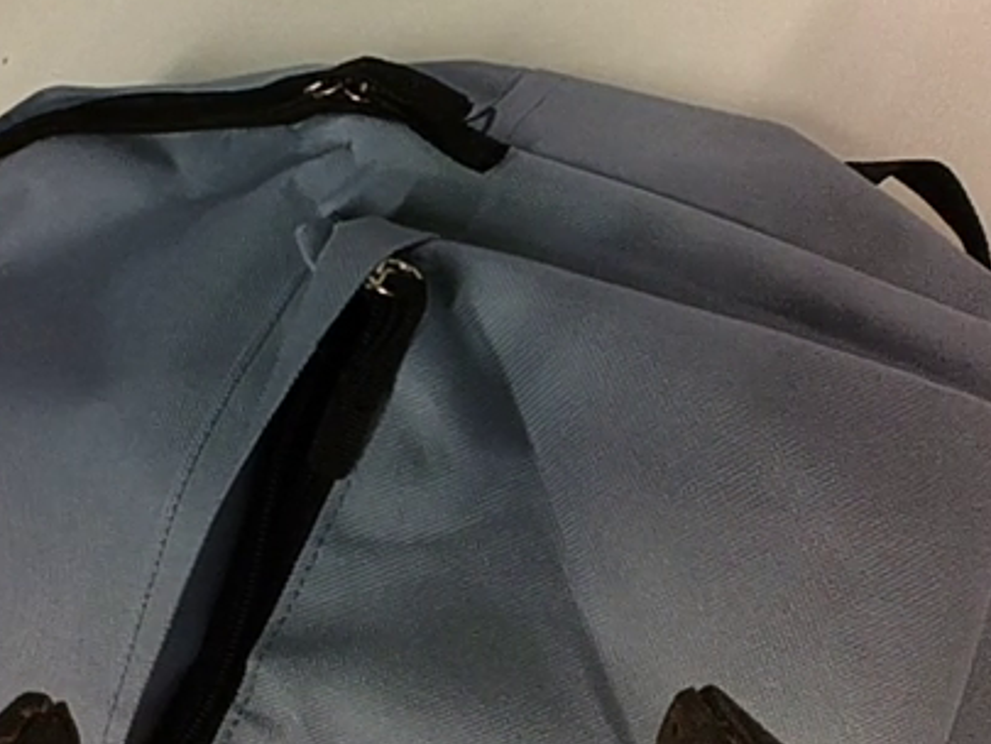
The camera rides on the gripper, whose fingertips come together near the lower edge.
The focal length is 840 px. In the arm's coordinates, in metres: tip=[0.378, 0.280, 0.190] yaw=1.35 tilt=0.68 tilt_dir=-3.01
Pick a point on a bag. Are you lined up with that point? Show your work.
Bag: at (370, 424)
Spot straight below the gripper: (489, 618)
Gap right in the picture ≈ -0.026 m
Gap up in the picture ≈ 0.042 m
Picture right, in the arm's axes = (cos(yaw), sin(yaw)) = (cos(1.35), sin(1.35)) = (0.219, 0.976)
Picture up, in the arm's axes = (-sin(yaw), cos(yaw)) = (-0.976, 0.219)
Move = gap right * picture right + gap up * picture up = -0.026 * (0.219, 0.976) + 0.042 * (-0.976, 0.219) = (-0.047, -0.016) m
Target = tip + move = (0.378, 0.280) + (-0.047, -0.016) = (0.331, 0.264) m
Distance to move = sqrt((-0.047)^2 + (-0.016)^2) = 0.050 m
Lined up (within 0.02 m)? 0.050 >= 0.02, so no
